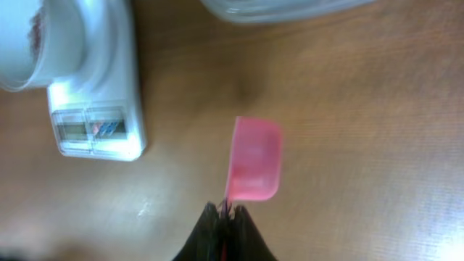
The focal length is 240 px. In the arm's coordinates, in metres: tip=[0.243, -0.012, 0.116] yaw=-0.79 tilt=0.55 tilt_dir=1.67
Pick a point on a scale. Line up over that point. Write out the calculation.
Scale: pixel (94, 97)
Spot straight below the gripper: (291, 158)
Gap right in the image ≈ -0.227 m
Gap up in the image ≈ 0.056 m
Image right, in the arm's axes = (cos(yaw), sin(yaw)) = (cos(-0.79), sin(-0.79)) = (0.704, -0.710)
Image up, in the arm's axes = (-sin(yaw), cos(yaw)) = (0.710, 0.704)
Move = gap right * image right + gap up * image up = -0.227 * (0.704, -0.710) + 0.056 * (0.710, 0.704) = (-0.120, 0.201) m
Goal = tip + move = (0.243, -0.012) + (-0.120, 0.201) = (0.123, 0.189) m
Distance to move = sqrt((-0.120)^2 + 0.201^2) = 0.234 m
Lined up before moving (within 0.02 m)? 0.234 >= 0.02, so no
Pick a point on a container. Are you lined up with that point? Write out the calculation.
Container: pixel (237, 11)
Spot straight below the gripper: (291, 158)
Gap right in the image ≈ -0.020 m
Gap up in the image ≈ 0.101 m
Image right, in the arm's axes = (cos(yaw), sin(yaw)) = (cos(-0.79), sin(-0.79)) = (0.704, -0.710)
Image up, in the arm's axes = (-sin(yaw), cos(yaw)) = (0.710, 0.704)
Move = gap right * image right + gap up * image up = -0.020 * (0.704, -0.710) + 0.101 * (0.710, 0.704) = (0.058, 0.085) m
Goal = tip + move = (0.243, -0.012) + (0.058, 0.085) = (0.301, 0.073) m
Distance to move = sqrt(0.058^2 + 0.085^2) = 0.103 m
Lined up (within 0.02 m)? 0.103 >= 0.02, so no
